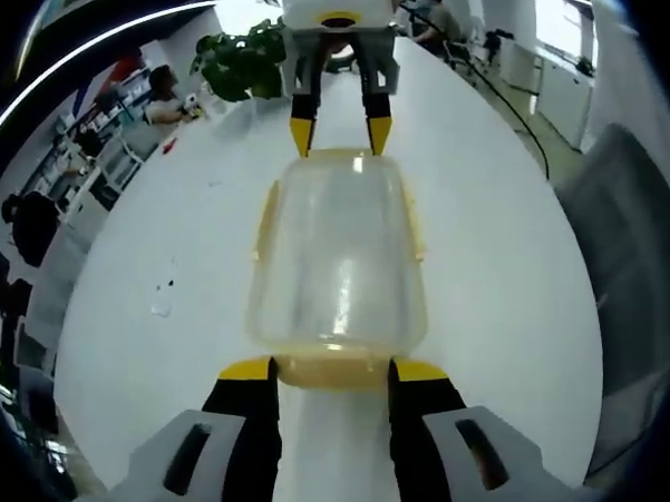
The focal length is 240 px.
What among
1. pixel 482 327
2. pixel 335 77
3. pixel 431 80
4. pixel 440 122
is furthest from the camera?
pixel 335 77

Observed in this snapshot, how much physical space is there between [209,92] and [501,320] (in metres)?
0.95

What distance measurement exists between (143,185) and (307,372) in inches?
31.12

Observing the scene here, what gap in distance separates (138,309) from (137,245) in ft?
0.57

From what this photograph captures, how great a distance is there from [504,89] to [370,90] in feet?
11.99

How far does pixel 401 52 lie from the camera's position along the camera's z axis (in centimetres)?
77.1

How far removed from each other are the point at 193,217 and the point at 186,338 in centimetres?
22.1

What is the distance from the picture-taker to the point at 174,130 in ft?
2.63

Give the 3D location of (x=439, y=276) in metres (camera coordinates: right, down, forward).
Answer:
(0.107, 0.026, 0.225)

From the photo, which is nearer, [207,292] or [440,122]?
[207,292]

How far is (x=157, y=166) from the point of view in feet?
1.95

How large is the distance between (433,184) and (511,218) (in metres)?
0.12

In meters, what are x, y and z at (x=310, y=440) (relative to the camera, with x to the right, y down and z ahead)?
(-0.021, 0.170, 0.161)

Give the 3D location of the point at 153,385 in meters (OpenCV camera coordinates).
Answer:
(-0.242, 0.182, 0.207)

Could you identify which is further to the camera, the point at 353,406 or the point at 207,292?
the point at 207,292

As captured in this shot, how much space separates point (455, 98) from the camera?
432 mm

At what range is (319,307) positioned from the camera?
0.602 ft

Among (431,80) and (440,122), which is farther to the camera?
(431,80)

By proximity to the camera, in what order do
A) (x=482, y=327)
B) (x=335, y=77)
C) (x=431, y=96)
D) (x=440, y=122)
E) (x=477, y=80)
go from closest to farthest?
1. (x=482, y=327)
2. (x=440, y=122)
3. (x=431, y=96)
4. (x=335, y=77)
5. (x=477, y=80)

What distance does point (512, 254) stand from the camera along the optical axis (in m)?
0.22

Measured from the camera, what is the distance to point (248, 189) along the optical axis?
36.6 centimetres

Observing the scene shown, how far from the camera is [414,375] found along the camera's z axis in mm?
83

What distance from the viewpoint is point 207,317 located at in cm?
25.0
